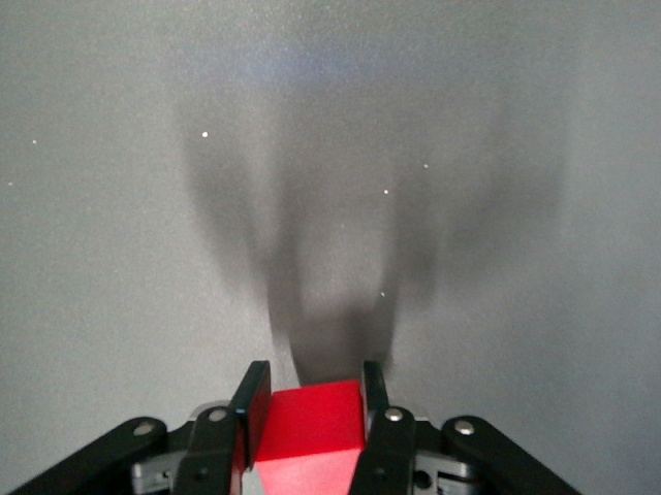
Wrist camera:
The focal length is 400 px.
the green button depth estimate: Not found
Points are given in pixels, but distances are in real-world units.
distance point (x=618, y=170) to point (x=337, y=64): 110mm
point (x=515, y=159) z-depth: 146mm
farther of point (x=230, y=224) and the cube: Point (x=230, y=224)
